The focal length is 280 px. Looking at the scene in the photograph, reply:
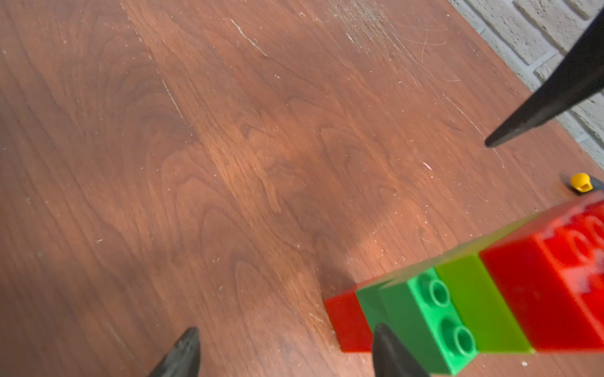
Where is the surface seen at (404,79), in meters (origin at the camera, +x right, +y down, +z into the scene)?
(0.128, -0.130, 0.356)

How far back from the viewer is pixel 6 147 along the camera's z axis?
0.510 feet

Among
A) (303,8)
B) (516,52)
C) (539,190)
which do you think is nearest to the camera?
(303,8)

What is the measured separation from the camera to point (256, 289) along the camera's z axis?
180 mm

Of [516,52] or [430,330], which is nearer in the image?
[430,330]

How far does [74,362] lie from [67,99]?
0.495 feet

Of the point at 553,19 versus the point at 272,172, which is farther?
the point at 553,19

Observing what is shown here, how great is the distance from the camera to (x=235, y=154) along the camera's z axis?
21.5 cm

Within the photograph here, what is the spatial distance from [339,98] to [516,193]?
23.9cm

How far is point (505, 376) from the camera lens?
228 mm

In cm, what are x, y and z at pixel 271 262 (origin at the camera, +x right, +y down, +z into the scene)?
(-2.1, 4.6, 19.1)

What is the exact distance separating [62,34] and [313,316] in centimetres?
26.4

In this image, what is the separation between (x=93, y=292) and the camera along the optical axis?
5.75 inches

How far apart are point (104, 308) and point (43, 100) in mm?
134

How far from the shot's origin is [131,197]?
172 millimetres

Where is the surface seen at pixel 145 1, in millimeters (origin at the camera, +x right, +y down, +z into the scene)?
(-144, -160, 245)

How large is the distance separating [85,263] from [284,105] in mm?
183

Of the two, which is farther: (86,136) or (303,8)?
(303,8)

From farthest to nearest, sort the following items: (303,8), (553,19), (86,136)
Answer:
(553,19)
(303,8)
(86,136)

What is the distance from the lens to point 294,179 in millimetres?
226

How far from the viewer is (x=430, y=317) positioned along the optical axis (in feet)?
0.354

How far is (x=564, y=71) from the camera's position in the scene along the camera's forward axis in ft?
0.372

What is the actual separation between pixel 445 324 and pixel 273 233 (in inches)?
4.66
